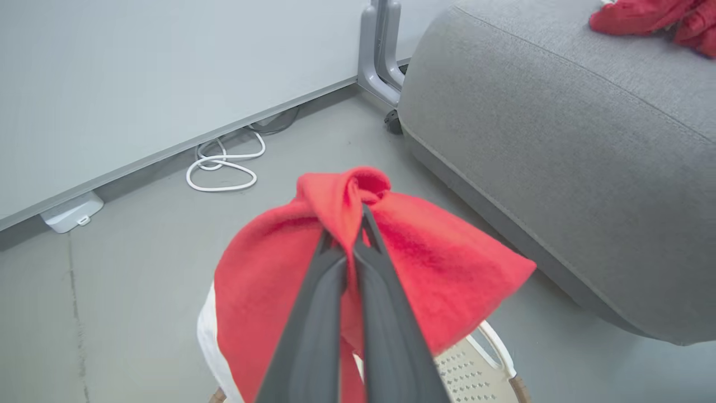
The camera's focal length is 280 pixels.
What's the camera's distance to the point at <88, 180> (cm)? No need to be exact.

approximately 47 cm

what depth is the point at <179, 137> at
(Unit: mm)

approximately 534 mm

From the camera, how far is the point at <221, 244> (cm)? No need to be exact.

approximately 50 cm

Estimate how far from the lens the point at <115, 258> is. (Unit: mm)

approximately 472 mm

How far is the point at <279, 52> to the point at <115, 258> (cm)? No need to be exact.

approximately 50 cm

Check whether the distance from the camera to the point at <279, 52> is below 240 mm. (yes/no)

no

